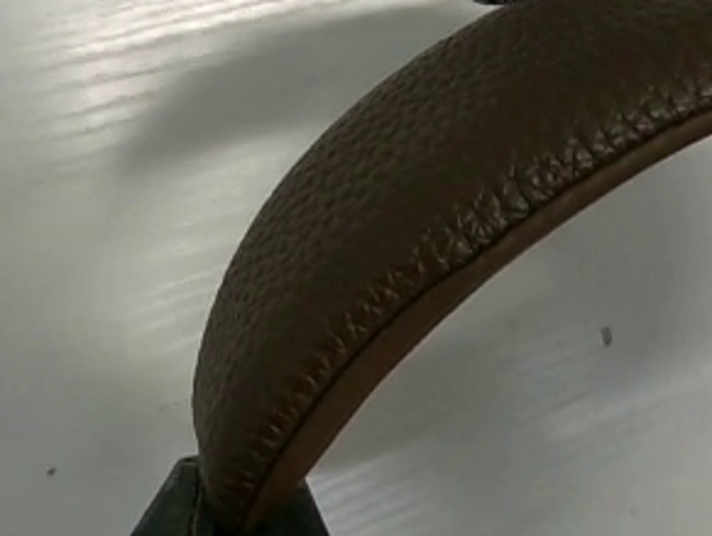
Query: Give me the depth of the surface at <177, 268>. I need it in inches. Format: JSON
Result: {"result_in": 8.5}
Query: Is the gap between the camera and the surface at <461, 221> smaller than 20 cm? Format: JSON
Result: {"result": true}
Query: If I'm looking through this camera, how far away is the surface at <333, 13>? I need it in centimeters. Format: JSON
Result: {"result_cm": 22.0}
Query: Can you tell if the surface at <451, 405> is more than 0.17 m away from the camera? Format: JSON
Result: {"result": true}
